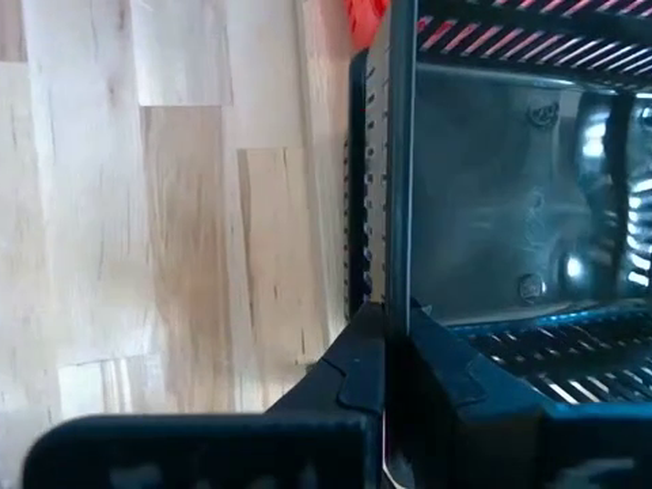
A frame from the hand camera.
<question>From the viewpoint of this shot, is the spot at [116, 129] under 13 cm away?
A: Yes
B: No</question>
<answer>B</answer>
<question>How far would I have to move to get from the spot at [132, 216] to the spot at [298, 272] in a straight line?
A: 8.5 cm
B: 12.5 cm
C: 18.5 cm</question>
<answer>A</answer>
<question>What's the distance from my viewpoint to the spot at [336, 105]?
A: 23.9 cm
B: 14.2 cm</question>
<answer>A</answer>
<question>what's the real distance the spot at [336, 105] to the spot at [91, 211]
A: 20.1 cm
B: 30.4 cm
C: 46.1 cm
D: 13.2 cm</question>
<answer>D</answer>
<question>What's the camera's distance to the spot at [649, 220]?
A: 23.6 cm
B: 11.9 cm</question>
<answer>A</answer>
